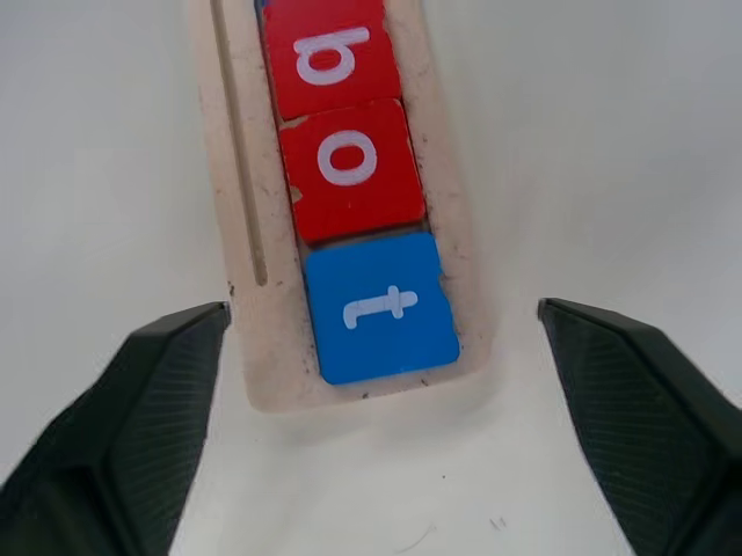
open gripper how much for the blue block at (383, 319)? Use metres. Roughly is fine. I'd estimate 0.03 metres.
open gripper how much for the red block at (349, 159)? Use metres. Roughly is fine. I'd estimate 0.03 metres.
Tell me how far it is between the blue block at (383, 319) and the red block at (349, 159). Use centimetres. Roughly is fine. Somewhere around 4 centimetres.
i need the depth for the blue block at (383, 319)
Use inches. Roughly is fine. The blue block at (383, 319) sits about 4 inches away.
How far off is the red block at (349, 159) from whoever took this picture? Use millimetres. 110 millimetres.
